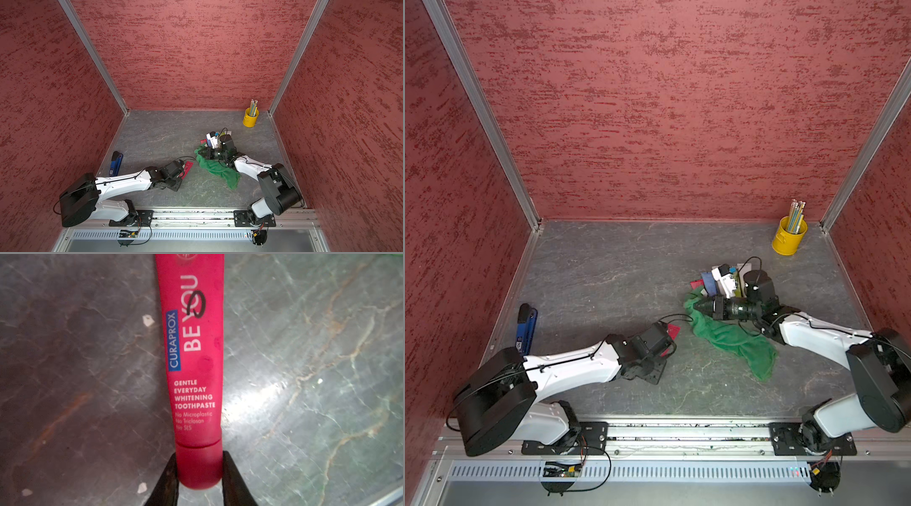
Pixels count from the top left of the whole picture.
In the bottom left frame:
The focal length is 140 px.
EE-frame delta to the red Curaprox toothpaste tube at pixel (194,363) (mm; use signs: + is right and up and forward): [-3, +60, +12]
